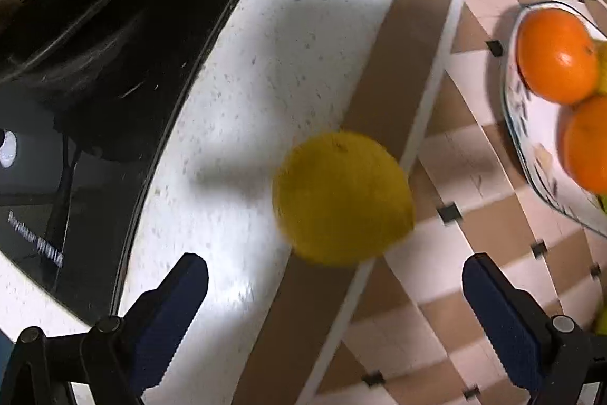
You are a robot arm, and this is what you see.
* **the yellow citrus fruit at (341, 195) grip opening:** 0.056 m
* **the orange at (555, 50)/the yellow citrus fruit at (341, 195) farther from lens:** the orange
